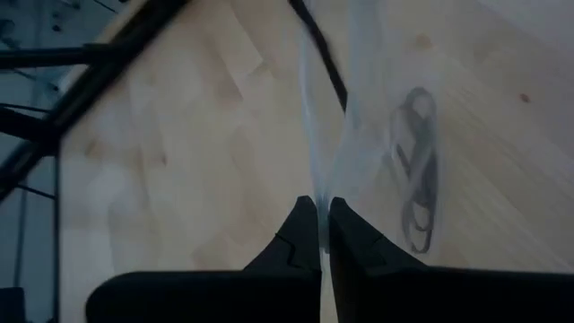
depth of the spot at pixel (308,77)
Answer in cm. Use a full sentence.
The estimated depth of the spot at pixel (308,77) from the camera is 29.4 cm.
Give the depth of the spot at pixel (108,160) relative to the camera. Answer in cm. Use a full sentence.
The spot at pixel (108,160) lies at roughly 44.2 cm from the camera.
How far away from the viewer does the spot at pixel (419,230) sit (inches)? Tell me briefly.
The spot at pixel (419,230) sits 8.1 in from the camera.
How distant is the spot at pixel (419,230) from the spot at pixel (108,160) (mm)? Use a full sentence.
The estimated distance from the spot at pixel (419,230) to the spot at pixel (108,160) is 439 mm.
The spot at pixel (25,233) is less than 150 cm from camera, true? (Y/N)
N.
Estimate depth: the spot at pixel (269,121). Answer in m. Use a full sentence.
From the viewpoint of this photo, the spot at pixel (269,121) is 0.303 m away.
